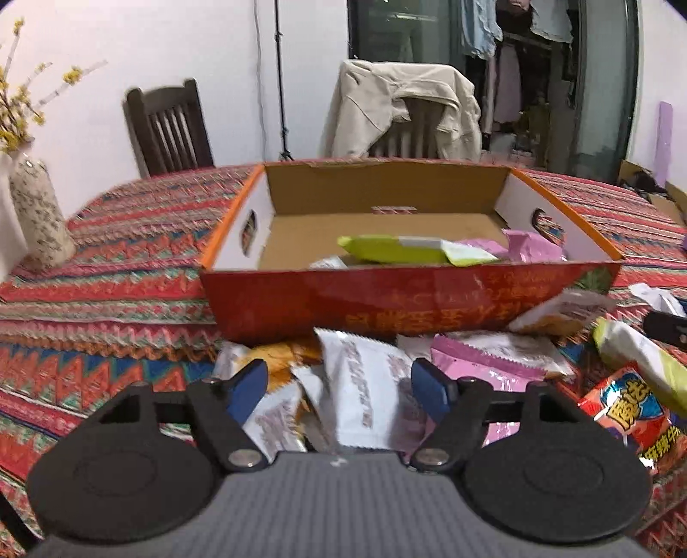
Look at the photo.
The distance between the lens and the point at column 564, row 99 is 97 inches.
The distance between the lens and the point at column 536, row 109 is 113 inches.
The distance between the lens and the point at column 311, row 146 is 68 inches.
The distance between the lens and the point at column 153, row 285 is 11 inches.
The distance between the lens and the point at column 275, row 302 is 8 inches.
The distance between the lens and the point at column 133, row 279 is 12 inches.
